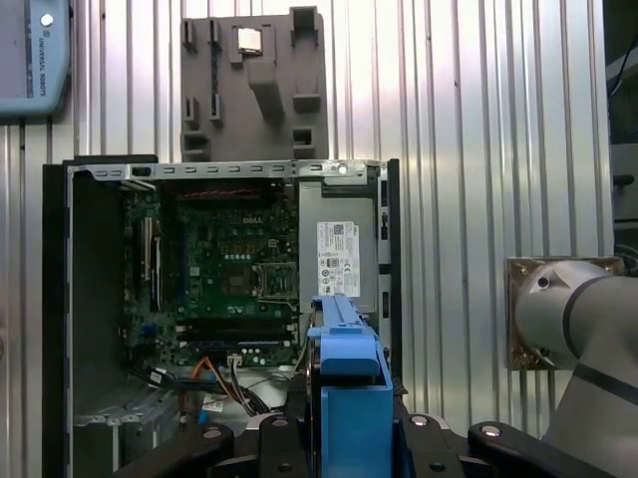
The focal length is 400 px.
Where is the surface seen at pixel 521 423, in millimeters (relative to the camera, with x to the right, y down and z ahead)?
(294, 258, 560)

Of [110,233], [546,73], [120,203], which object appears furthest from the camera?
[546,73]

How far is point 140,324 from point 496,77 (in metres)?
0.621

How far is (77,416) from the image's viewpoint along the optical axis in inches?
15.93

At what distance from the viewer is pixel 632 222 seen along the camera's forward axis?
1021mm

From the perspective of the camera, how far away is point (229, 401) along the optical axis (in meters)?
0.554

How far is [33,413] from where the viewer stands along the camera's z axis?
56.1cm

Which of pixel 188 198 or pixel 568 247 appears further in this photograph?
pixel 568 247

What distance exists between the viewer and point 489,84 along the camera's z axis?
575 millimetres

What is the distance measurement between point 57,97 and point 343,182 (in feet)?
1.434

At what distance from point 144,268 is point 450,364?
17.71 inches

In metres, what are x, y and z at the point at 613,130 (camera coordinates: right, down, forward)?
(1.061, -0.403, 1.397)

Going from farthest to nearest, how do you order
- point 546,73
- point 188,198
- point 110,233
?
point 546,73 > point 110,233 > point 188,198

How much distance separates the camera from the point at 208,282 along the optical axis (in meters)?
0.544

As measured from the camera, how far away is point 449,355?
1.850 feet

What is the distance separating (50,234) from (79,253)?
0.034m

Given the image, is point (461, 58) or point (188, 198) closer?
point (188, 198)

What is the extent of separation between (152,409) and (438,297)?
395mm

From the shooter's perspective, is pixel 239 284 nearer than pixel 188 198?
No

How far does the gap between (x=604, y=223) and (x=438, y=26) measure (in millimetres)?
377

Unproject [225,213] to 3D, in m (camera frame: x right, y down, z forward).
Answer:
(-0.126, -0.041, 0.548)

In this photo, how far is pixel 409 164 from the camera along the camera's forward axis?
57.2 centimetres

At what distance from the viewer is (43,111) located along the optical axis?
0.542 metres
